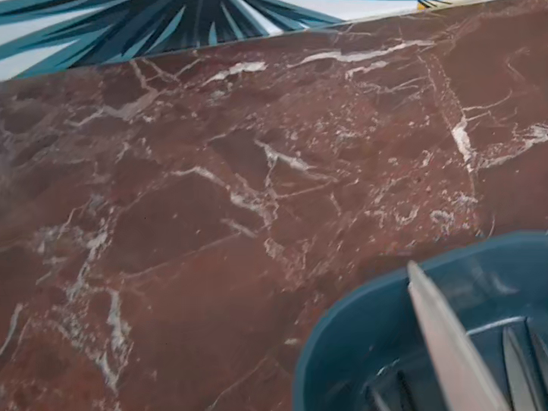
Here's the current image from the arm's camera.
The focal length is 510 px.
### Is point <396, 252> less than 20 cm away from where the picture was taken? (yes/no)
No.

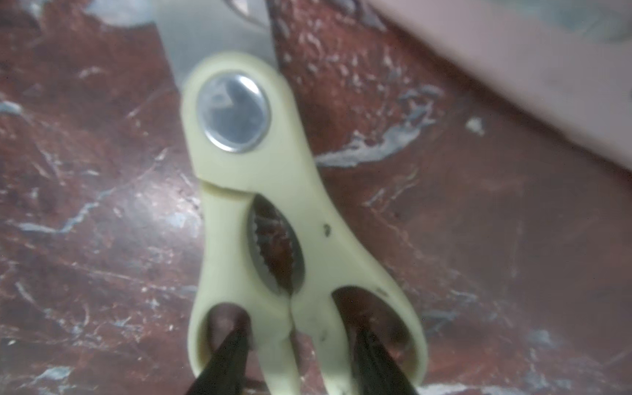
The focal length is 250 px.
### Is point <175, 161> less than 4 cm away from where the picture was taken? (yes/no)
No.

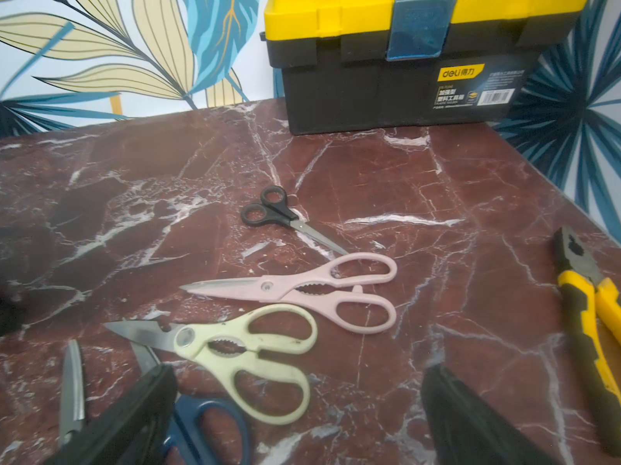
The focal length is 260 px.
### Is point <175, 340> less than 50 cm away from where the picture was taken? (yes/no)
Yes.

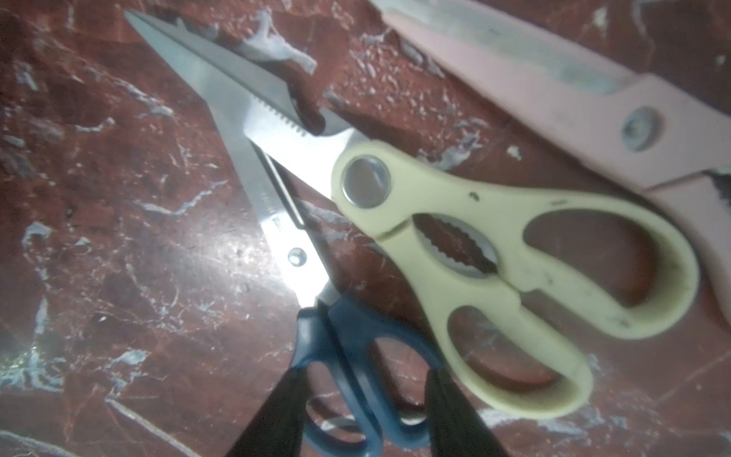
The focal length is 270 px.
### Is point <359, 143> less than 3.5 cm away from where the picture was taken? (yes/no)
No.

